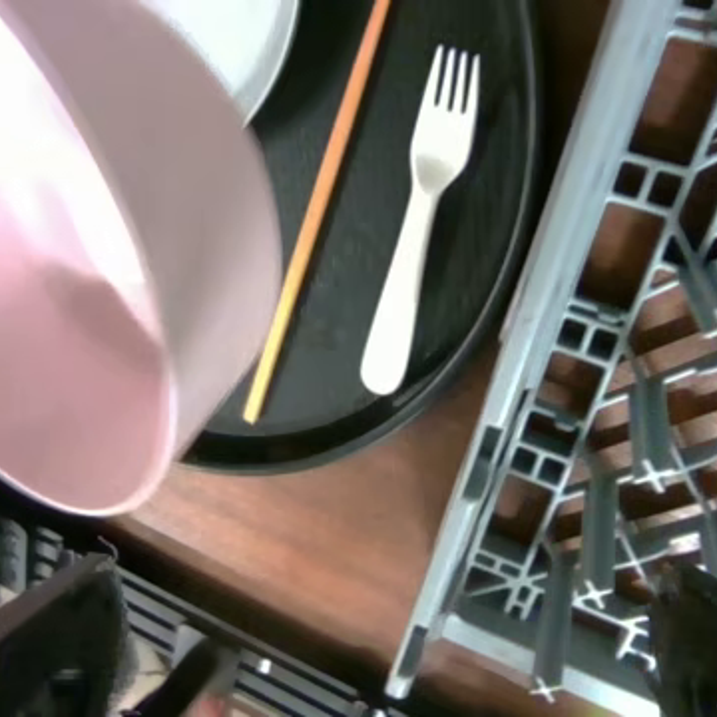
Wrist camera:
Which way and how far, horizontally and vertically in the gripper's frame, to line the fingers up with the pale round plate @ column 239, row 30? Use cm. Left 6.9 cm, then up 8.5 cm
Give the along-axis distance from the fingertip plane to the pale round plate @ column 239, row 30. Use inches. 10.2 in
